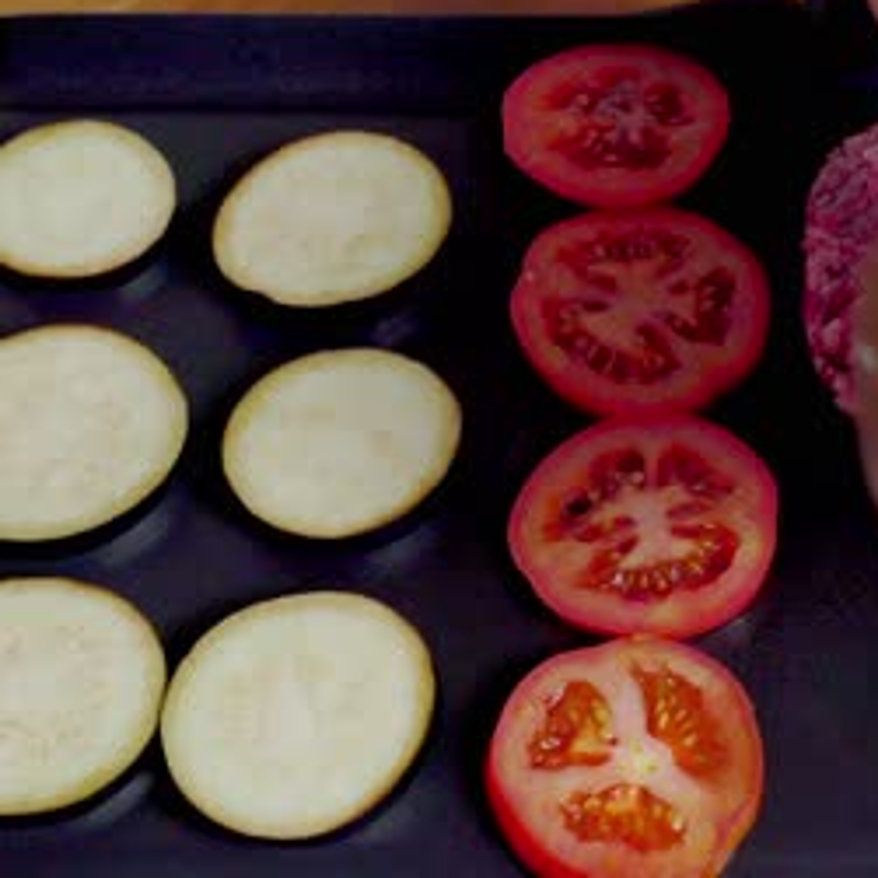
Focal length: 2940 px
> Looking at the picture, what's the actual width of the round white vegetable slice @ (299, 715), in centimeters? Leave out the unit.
7.3
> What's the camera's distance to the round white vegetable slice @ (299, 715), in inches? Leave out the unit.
30.0
